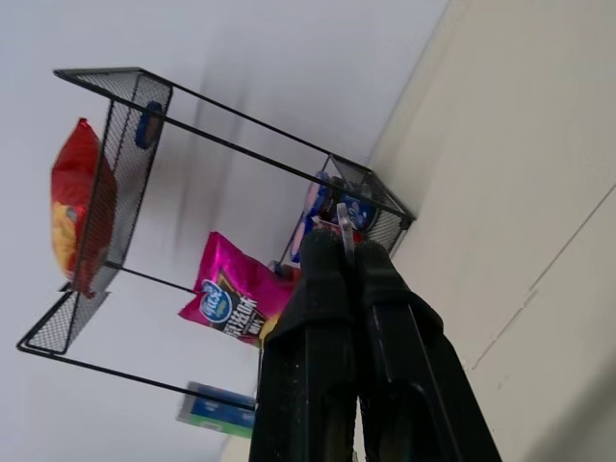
Depth to the surface at 297,156, please. Answer: 21.9 in
Depth to the surface at 236,173, please. Answer: 22.1 in
Depth to the surface at 220,16, please. Answer: 18.7 in
Depth to the surface at 576,97, please. Answer: 9.0 in
Depth to the surface at 412,320, please. Answer: 2.6 in
Depth to the surface at 480,19, please. Answer: 14.9 in
